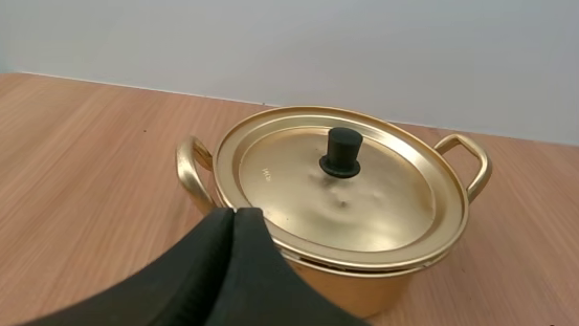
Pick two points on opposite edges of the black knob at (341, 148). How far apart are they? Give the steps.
True span ~ 3.2 cm
Endpoints: (339, 177), (343, 127)
Apparent span = sqrt((343 - 339)**2 + (177 - 127)**2) = 50 px
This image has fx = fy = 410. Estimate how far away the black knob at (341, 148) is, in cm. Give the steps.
Distance = focal length * true span / apparent span = 410 * 3.2 / 50 = 26.2 cm
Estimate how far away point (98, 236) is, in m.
0.290
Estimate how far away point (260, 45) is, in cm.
46.0
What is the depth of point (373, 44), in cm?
45.4
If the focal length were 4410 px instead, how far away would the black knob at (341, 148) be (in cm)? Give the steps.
Distance = focal length * true span / apparent span = 4410 * 3.2 / 50 = 282.2 cm
